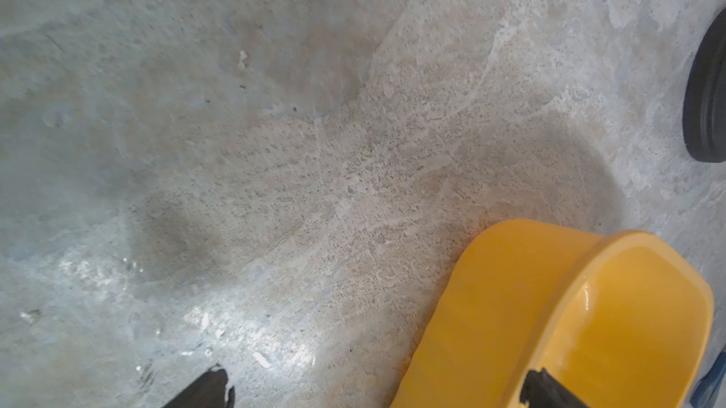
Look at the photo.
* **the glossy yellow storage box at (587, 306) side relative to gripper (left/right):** right
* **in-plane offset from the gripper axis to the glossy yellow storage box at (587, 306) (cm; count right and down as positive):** [14.6, 7.4]
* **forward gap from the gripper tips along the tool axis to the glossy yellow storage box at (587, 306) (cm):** 10.6
